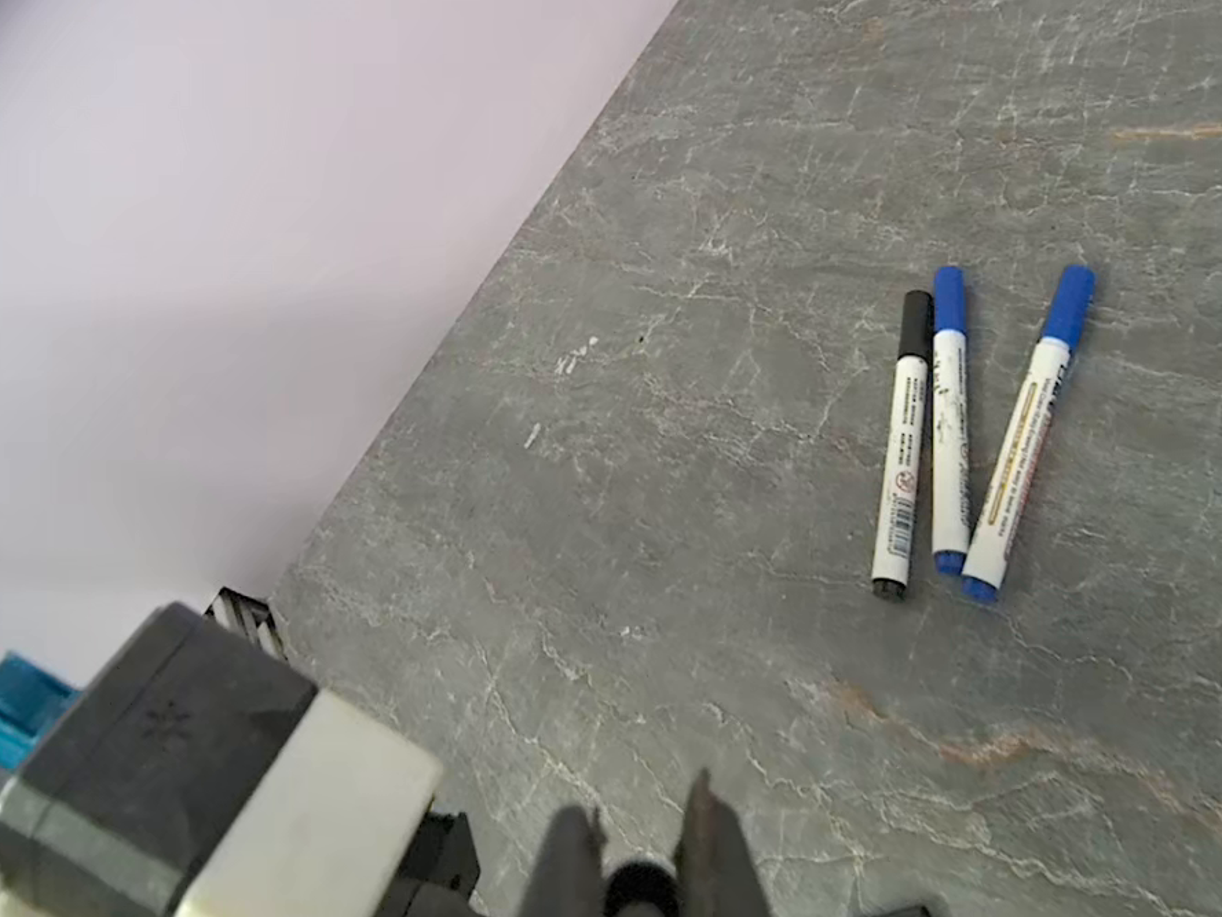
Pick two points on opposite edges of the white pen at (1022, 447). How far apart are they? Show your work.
Physical span ≈ 13.9 cm
Opposite edges: (974, 598), (1080, 266)
Span in the image = √((1080 − 974)² + (598 − 266)²) = 349 px
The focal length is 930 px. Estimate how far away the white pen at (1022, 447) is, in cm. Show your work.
Depth = focal length × physical span ÷ span in the image = 930 × 13.9 ÷ 349 = 37.0 cm
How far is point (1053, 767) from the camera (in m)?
0.322
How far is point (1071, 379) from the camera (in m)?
0.385
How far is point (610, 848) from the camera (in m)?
0.417
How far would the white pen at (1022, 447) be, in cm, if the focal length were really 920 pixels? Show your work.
Depth = focal length × physical span ÷ span in the image = 920 × 13.9 ÷ 349 = 36.6 cm
